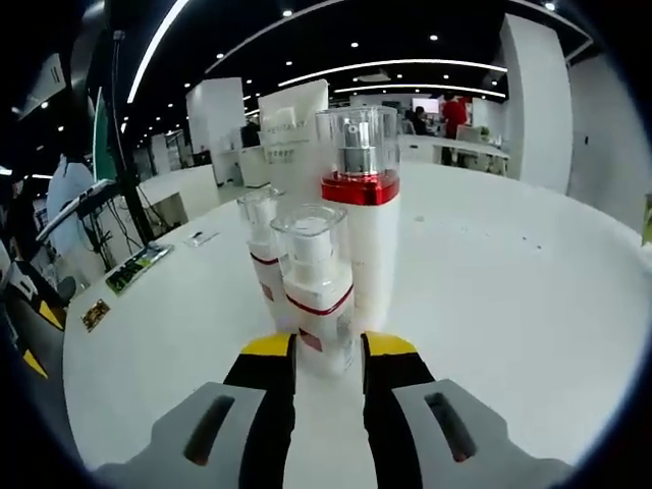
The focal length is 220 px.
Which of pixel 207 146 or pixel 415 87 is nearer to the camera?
pixel 207 146

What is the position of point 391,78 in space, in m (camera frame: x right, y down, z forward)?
(1.586, -4.010, 4.077)

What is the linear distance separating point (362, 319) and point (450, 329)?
8.9cm

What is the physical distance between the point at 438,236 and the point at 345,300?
24.5 cm

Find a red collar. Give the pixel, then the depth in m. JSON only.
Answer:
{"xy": [361, 191], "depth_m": 0.098}

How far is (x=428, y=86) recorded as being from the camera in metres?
3.862

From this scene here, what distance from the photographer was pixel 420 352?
0.463 ft

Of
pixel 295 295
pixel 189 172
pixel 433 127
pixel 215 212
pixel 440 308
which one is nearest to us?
pixel 295 295

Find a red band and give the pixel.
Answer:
(321, 313)

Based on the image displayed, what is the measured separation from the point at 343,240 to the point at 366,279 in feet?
0.130

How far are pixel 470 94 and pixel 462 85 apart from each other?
12.03 inches

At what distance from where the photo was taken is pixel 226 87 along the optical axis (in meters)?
3.284

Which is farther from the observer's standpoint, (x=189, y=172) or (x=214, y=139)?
(x=214, y=139)

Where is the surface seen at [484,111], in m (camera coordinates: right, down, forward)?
(3.695, -3.040, 3.380)

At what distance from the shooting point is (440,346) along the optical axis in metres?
0.141

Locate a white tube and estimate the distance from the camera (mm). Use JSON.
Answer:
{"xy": [290, 132], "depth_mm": 118}

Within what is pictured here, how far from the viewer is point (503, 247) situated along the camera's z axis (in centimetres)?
24.2

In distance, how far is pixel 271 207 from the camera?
0.126 m

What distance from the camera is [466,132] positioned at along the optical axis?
2.660m

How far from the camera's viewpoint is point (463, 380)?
11.0 cm
